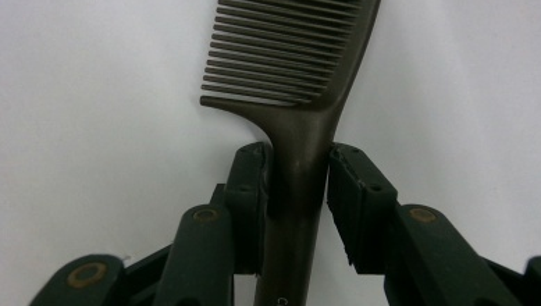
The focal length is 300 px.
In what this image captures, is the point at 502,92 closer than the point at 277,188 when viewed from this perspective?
No

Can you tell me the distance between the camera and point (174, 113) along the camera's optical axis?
0.10 meters

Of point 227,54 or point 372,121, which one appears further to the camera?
point 372,121

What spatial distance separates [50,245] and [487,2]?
0.18 metres

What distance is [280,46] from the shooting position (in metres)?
0.09

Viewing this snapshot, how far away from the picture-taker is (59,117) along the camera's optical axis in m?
0.10

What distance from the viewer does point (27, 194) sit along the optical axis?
0.10m

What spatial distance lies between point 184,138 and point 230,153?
0.02 meters

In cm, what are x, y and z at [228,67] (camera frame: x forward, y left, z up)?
(8.6, 1.2, 2.4)

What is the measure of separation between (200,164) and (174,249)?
5.3 cm

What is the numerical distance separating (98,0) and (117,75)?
0.02m

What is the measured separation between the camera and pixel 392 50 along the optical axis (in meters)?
0.11

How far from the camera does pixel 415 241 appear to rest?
58mm

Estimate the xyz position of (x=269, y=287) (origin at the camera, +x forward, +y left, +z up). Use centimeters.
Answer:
(9.4, 0.0, -4.2)

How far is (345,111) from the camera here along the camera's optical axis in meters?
0.11

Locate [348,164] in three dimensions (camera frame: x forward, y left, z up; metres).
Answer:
(0.080, -0.021, -0.003)

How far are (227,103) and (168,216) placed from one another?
4.9 centimetres

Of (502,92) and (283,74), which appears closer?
(283,74)

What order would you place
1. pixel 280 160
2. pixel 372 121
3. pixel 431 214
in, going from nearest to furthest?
1. pixel 431 214
2. pixel 280 160
3. pixel 372 121

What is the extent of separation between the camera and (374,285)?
128 mm

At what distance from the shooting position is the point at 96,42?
94 mm

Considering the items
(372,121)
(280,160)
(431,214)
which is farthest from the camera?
(372,121)

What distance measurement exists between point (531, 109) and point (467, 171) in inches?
1.39
